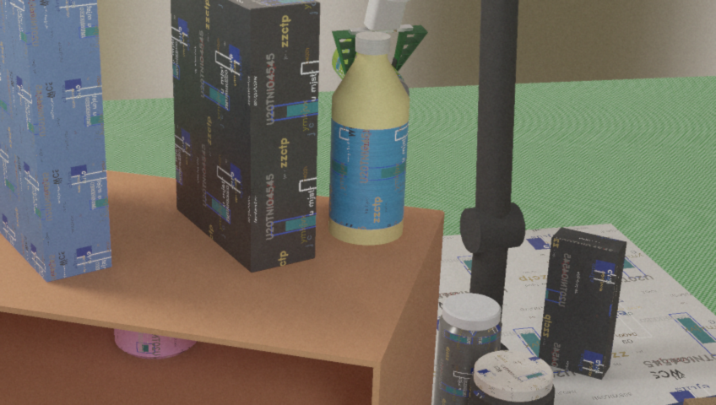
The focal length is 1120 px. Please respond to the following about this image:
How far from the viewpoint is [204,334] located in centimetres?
83.5

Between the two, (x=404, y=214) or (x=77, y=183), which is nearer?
(x=77, y=183)

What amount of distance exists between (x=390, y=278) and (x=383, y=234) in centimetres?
6.9

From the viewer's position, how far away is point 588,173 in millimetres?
4622

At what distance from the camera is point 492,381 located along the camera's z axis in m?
1.125

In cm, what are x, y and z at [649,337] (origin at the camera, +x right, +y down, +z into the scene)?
(37.5, 17.4, 143.4)

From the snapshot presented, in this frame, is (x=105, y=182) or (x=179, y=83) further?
(x=179, y=83)

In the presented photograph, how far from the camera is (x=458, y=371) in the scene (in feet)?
3.953

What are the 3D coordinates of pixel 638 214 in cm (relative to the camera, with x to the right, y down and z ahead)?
(106.3, 4.6, 422.6)

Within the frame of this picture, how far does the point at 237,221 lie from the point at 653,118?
4.685 m

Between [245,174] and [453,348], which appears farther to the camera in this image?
[453,348]

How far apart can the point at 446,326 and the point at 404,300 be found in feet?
1.041

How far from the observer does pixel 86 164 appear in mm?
889

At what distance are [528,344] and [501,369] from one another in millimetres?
267

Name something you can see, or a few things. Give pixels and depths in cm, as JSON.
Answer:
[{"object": "jar", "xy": [511, 380], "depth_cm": 112.9}]

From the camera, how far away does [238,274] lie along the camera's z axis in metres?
0.930

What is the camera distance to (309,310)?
876 mm

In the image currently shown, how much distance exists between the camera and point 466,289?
5.066ft
